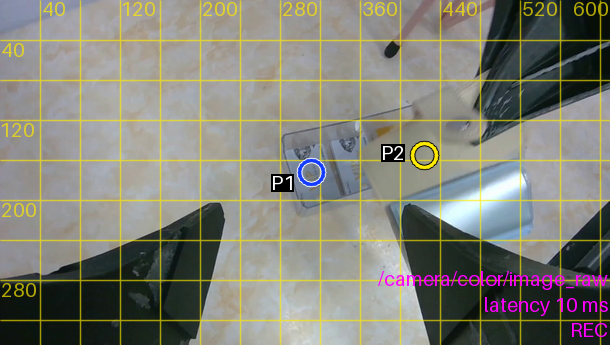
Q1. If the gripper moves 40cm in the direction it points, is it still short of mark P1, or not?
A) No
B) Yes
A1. A

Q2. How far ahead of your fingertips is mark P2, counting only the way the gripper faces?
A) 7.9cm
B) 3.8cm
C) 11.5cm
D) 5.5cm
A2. D

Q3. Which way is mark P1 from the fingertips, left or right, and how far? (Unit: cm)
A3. Right by 0.1cm.

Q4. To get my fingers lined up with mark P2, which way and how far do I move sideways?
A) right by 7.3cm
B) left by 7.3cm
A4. A

